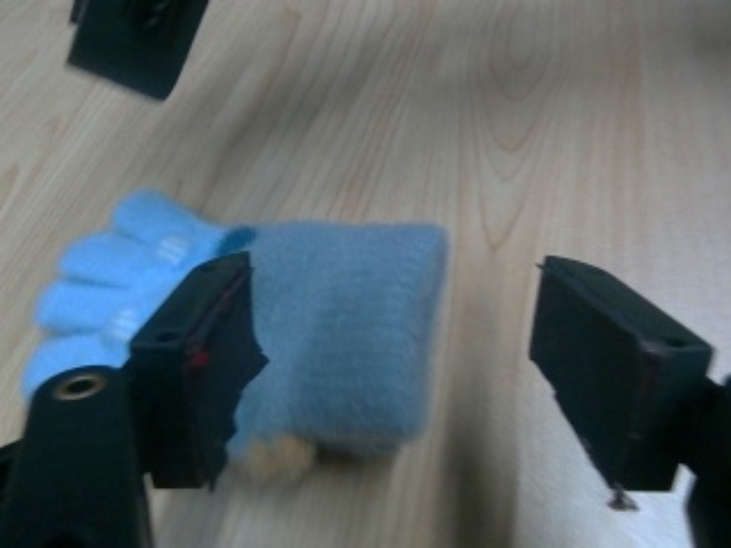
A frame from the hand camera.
1. From where this photo was taken, how far away is the light blue glove near (346, 332)?
125mm
2. From where this photo was taken, how far away is pixel (601, 489)?
120mm
3. From where this photo was taken, how far away is the wooden table near (572, 138)?
185mm
4. From where this photo was taken, how far away is pixel (362, 69)?
229mm
5. From where this photo was taken, how far away is pixel (499, 309)?
150mm
6. From where this photo was taken, how far away is pixel (213, 124)?
224mm
7. Report the depth value at pixel (172, 106).
237mm
